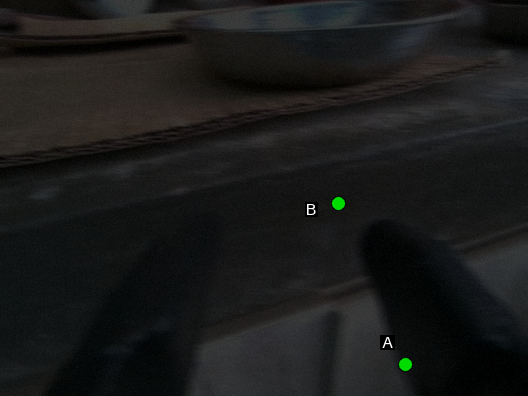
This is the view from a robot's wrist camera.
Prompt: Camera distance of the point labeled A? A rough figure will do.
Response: The camera is 7 cm from the point labeled A.

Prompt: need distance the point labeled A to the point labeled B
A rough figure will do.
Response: I get 8 cm.

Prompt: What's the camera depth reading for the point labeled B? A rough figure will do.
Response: Around 15 cm.

